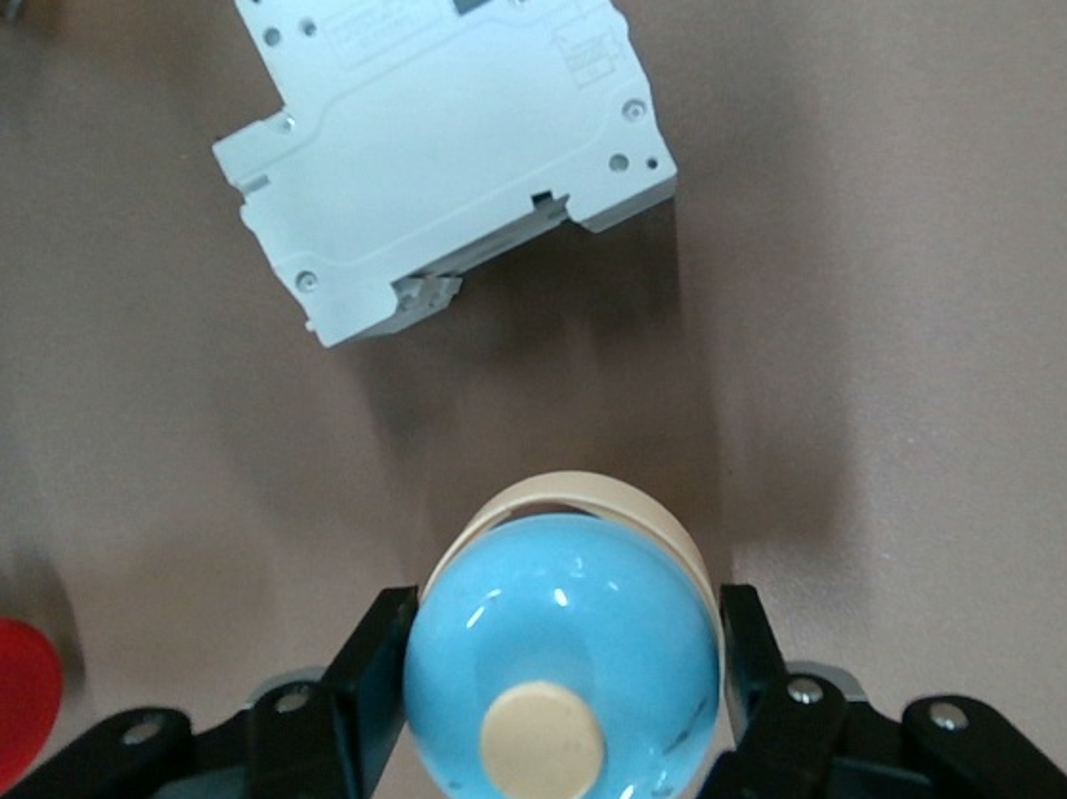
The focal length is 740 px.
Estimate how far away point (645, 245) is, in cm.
16.5
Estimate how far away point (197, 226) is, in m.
0.171
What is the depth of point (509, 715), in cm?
11.4
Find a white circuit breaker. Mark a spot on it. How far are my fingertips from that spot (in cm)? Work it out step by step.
Where the fingertips would meet: pixel (567, 616), depth: about 16.4 cm
White circuit breaker: pixel (440, 117), depth: about 13.1 cm
Ahead = object depth - fingertip depth = 13.1 - 16.4 = -3.3 cm
Right of the fingertips: about -2.0 cm
Down from the fingertips: about -10.0 cm
Straight-line distance = sqrt(ahead^2 + right^2 + down^2) = sqrt((-3.3)^2 + (-2.0)^2 + (-10.0)^2) = 10.7 cm
